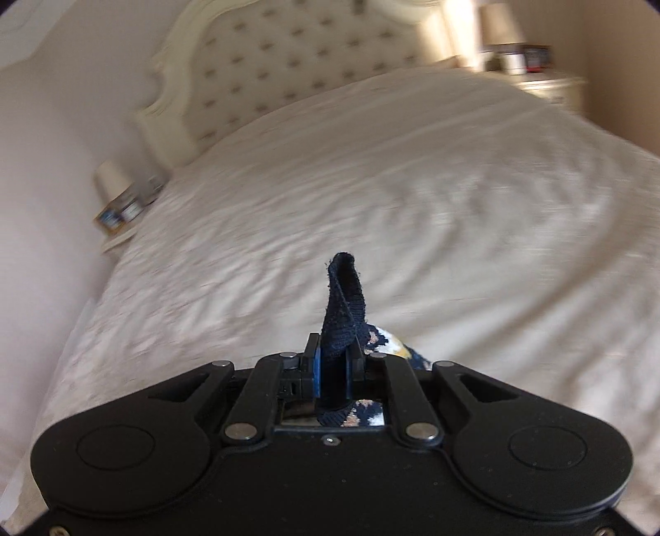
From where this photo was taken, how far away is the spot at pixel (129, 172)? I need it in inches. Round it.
62 inches
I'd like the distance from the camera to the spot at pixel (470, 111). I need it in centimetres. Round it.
80 centimetres
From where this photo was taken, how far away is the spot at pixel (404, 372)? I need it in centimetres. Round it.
8 centimetres
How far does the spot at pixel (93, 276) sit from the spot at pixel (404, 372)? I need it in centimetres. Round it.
198 centimetres
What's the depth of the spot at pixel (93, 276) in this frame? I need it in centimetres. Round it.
141 centimetres
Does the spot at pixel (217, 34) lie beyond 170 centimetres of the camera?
no
